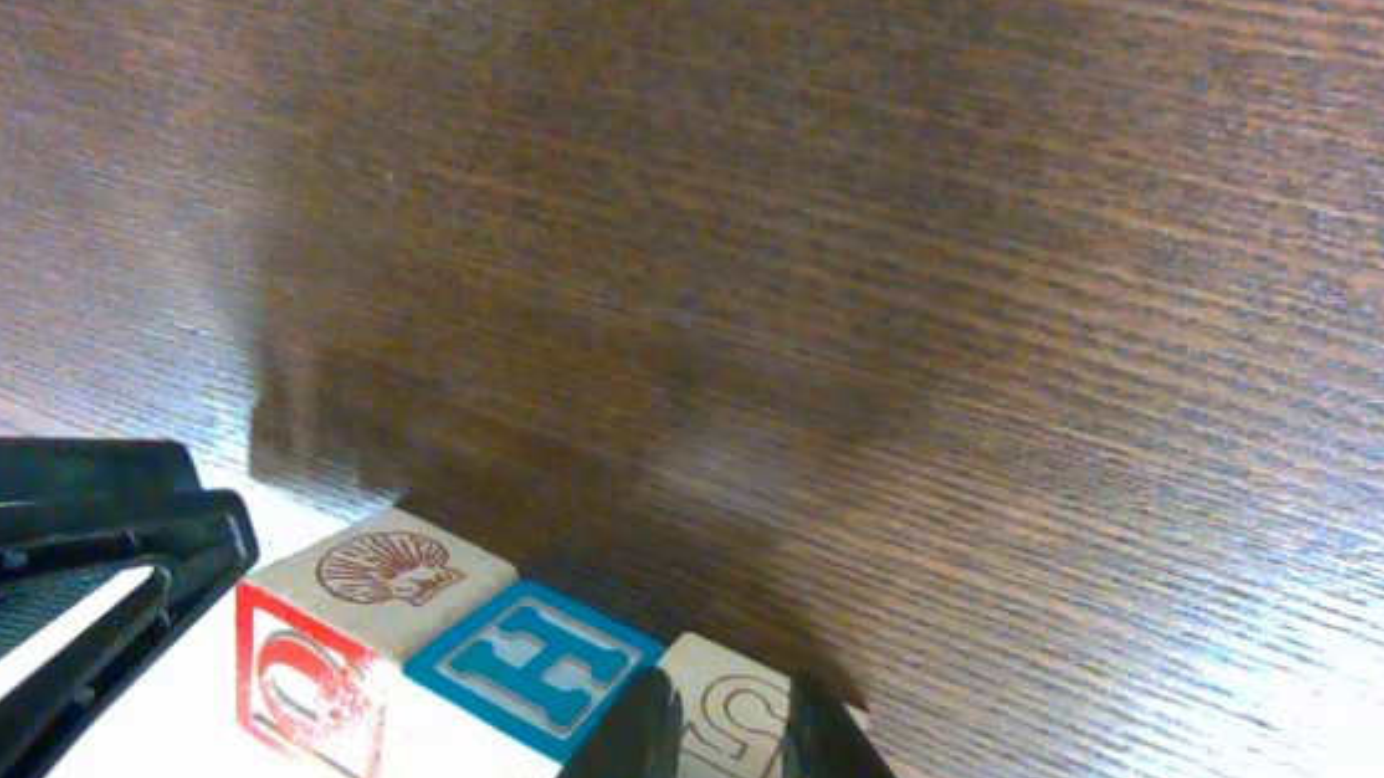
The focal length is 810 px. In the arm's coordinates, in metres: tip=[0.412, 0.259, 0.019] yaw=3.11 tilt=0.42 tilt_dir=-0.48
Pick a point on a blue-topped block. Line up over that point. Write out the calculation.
Blue-topped block: at (535, 662)
Spot straight below the gripper: (792, 607)
Gap right in the image ≈ -0.035 m
Gap up in the image ≈ -0.008 m
Image right, in the arm's axes = (cos(yaw), sin(yaw)) = (cos(3.11), sin(3.11)) = (-1.000, 0.032)
Image up, in the arm's axes = (-sin(yaw), cos(yaw)) = (-0.032, -1.000)
Move = gap right × image right + gap up × image up = -0.035 × (-1.000, 0.032) + (-0.008) × (-0.032, -1.000) = (0.035, 0.007) m
Goal = tip + move = (0.412, 0.259) + (0.035, 0.007) = (0.447, 0.266) m
Length of the move = √(0.035² + 0.007²) = 0.036 m
Lined up before the move (within 0.02 m)? 0.036 ≥ 0.02, so no
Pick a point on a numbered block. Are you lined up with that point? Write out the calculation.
Numbered block: at (359, 600)
Spot straight below the gripper: (792, 607)
Gap right in the image ≈ -0.061 m
Gap up in the image ≈ -0.001 m
Image right, in the arm's axes = (cos(yaw), sin(yaw)) = (cos(3.11), sin(3.11)) = (-1.000, 0.032)
Image up, in the arm's axes = (-sin(yaw), cos(yaw)) = (-0.032, -1.000)
Move = gap right × image right + gap up × image up = -0.061 × (-1.000, 0.032) + (-0.001) × (-0.032, -1.000) = (0.061, -0.001) m
Goal = tip + move = (0.412, 0.259) + (0.061, -0.001) = (0.473, 0.258) m
Length of the move = √(0.061² + (-0.001)²) = 0.061 m
Lined up (within 0.02 m)? 0.061 ≥ 0.02, so no
